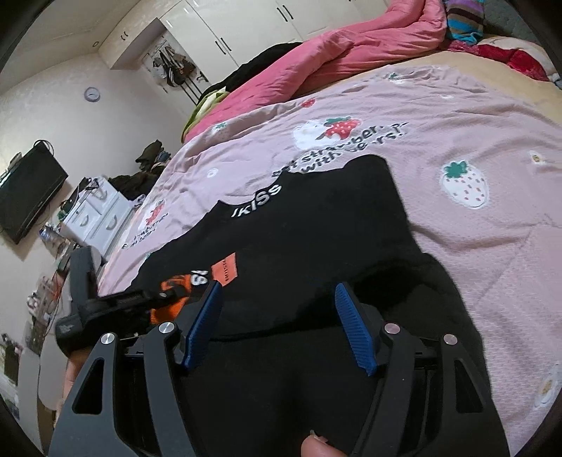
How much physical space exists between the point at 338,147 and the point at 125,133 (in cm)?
269.8

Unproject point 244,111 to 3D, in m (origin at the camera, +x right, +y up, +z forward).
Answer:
(-0.121, 0.420, 0.666)

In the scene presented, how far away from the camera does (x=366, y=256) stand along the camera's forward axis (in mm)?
167

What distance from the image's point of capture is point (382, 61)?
58.8 cm

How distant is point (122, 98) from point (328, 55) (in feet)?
9.11

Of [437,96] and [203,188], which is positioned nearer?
[437,96]

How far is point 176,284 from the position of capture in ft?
0.86

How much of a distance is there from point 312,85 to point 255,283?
31.12 inches

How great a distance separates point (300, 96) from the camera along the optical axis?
714mm

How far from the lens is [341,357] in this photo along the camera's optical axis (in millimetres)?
137

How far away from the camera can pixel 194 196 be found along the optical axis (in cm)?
48.0

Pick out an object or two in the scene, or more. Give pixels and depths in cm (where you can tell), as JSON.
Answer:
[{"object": "pink quilt", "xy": [344, 52], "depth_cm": 64.1}, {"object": "sweater", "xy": [316, 239], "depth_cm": 21.7}, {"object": "wall TV", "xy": [27, 193]}]

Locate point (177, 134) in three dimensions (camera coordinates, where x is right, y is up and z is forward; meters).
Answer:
(-1.535, 1.459, 2.755)

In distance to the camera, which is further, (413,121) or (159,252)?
(159,252)

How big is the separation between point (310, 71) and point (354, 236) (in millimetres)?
763

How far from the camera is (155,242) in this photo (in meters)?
0.46

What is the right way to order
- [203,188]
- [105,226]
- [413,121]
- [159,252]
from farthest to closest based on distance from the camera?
1. [105,226]
2. [203,188]
3. [159,252]
4. [413,121]

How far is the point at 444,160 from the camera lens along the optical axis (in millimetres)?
199
